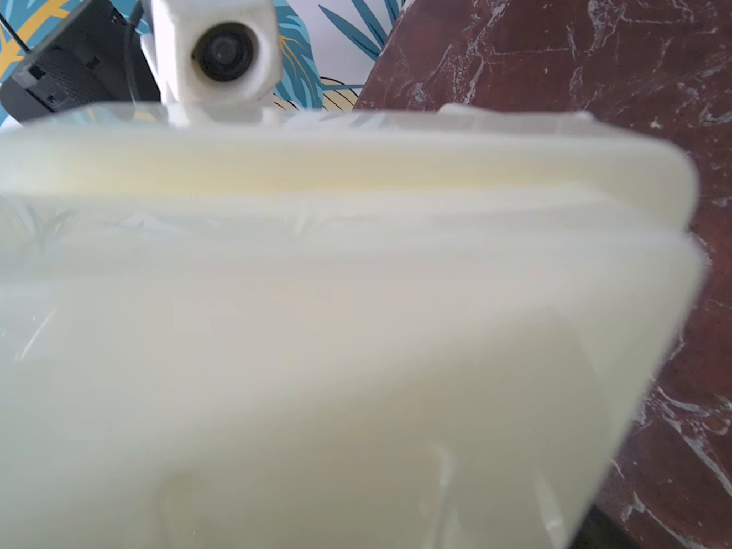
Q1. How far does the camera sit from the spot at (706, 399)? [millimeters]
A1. Looks like 201 millimeters.

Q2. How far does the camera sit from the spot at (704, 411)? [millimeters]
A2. Looks like 201 millimeters.

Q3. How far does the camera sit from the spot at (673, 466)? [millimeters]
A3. Looks like 207 millimeters.

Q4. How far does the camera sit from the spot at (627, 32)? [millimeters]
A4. Looks like 261 millimeters.

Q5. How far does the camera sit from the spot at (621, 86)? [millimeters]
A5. Looks like 258 millimeters.

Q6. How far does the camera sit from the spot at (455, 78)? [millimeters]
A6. Looks like 390 millimeters.

